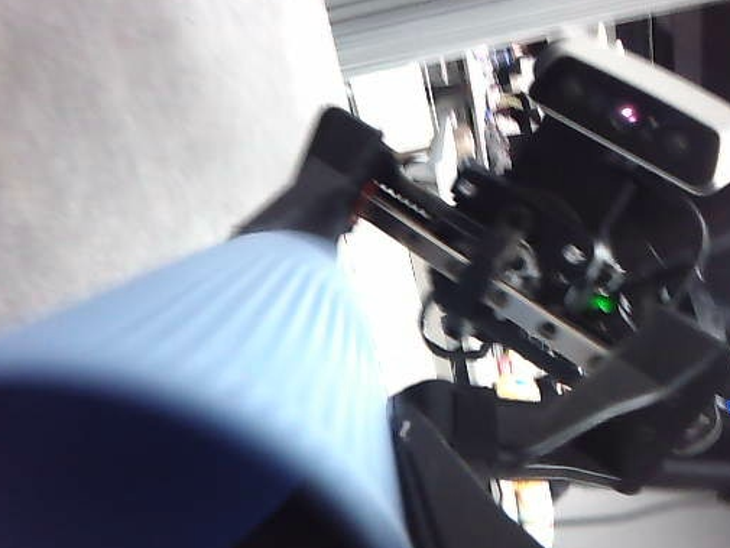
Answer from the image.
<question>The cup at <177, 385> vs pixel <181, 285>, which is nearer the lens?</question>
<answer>the cup at <177, 385></answer>
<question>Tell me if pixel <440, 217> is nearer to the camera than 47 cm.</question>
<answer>yep</answer>
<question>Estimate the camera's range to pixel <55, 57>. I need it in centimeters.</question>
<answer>roughly 30.9 cm</answer>
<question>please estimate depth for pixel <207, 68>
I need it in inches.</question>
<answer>roughly 18.2 in</answer>
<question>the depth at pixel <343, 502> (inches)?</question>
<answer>roughly 3.3 in</answer>
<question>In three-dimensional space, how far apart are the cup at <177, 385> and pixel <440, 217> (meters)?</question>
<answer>roughly 0.199 m</answer>
